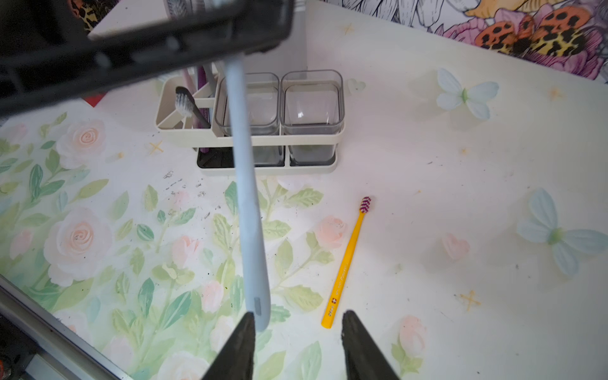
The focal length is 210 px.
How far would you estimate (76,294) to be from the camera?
31.3 cm

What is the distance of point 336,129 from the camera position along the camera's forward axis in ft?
0.82

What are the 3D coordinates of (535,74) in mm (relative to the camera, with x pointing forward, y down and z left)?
(381, -207, -424)

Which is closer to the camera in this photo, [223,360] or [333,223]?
[223,360]

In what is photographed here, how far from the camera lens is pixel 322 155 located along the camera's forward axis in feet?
1.04

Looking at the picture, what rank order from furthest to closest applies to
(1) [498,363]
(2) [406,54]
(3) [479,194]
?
1. (2) [406,54]
2. (3) [479,194]
3. (1) [498,363]

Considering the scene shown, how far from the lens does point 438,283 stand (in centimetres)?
29.3

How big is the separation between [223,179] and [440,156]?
358 millimetres

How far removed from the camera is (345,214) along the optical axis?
1.069 ft

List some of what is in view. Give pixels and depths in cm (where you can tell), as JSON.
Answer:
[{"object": "long pale-blue plastic toothbrush", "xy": [247, 197]}, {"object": "long white plastic toothbrush holder", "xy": [276, 140], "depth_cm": 25.9}]

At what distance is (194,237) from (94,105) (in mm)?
331

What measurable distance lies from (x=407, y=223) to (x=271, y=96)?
0.838 feet

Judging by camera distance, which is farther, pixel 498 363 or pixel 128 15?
pixel 128 15

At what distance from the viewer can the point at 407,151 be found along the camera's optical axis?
351 mm

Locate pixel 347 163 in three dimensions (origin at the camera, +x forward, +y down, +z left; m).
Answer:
(0.350, -0.054, -0.081)

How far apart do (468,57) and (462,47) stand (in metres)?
0.03

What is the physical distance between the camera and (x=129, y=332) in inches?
11.63

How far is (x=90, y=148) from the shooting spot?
0.38 meters
